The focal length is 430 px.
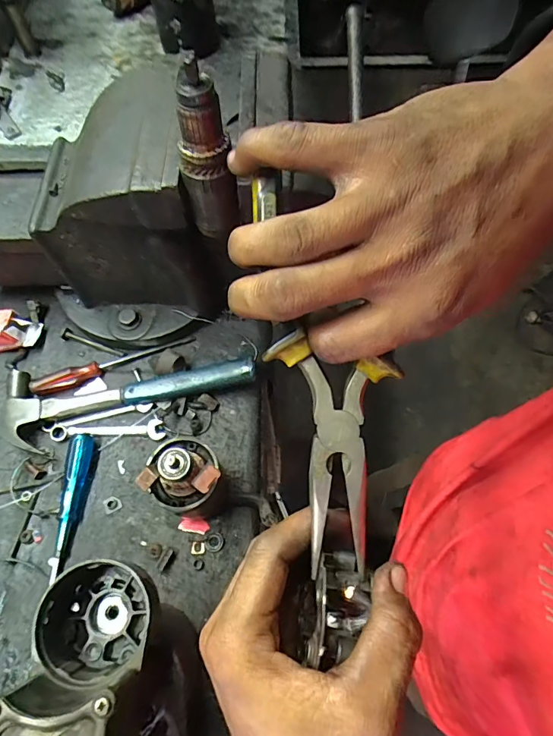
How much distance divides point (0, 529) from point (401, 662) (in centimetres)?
52.2

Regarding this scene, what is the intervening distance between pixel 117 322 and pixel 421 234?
0.52 metres

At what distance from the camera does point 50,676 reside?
28.5 cm

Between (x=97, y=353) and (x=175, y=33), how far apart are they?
0.66 m

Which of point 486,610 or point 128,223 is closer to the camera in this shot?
point 486,610

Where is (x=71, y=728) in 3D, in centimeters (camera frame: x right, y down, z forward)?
(-11.3, 19.8, 23.4)

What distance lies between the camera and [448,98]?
16.3 centimetres

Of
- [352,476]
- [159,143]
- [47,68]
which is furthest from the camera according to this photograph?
[47,68]

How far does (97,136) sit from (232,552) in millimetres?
485

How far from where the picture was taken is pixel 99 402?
0.56m

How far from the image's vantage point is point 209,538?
51.7 cm

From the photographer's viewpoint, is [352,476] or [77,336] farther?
[77,336]

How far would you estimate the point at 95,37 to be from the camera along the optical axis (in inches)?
35.47

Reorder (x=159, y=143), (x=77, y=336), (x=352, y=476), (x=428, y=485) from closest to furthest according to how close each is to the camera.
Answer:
(x=352, y=476), (x=159, y=143), (x=428, y=485), (x=77, y=336)

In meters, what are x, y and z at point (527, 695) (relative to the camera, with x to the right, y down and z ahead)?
(0.176, 0.229, 0.299)

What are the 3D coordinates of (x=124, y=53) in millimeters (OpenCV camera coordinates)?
(-313, -648, 880)

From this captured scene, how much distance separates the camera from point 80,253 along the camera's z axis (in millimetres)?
508

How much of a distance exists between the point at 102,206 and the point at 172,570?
40.9 cm

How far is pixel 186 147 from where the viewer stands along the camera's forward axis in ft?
1.15

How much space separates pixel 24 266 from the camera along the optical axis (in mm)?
571

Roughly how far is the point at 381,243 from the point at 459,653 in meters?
0.41

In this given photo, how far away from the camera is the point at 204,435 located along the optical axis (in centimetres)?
56.6

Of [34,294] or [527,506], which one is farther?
[34,294]
